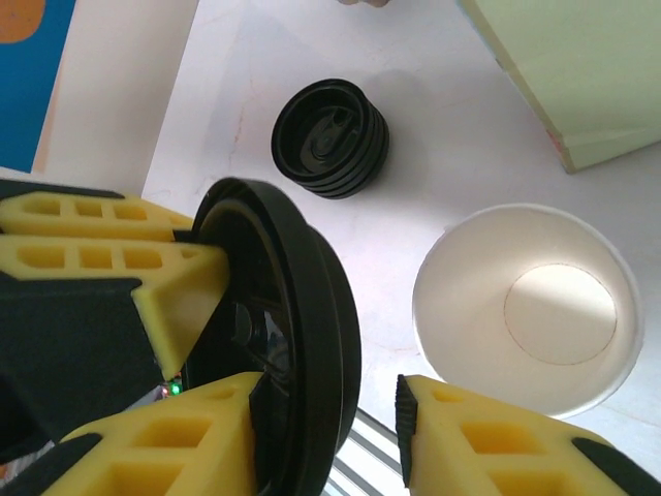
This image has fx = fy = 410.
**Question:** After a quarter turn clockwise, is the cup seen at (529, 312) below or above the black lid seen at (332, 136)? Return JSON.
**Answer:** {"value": "below"}

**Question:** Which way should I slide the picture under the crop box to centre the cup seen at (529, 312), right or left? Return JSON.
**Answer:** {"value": "left"}

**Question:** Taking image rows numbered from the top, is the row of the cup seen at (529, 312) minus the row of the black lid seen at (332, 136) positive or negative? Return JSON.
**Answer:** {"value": "positive"}

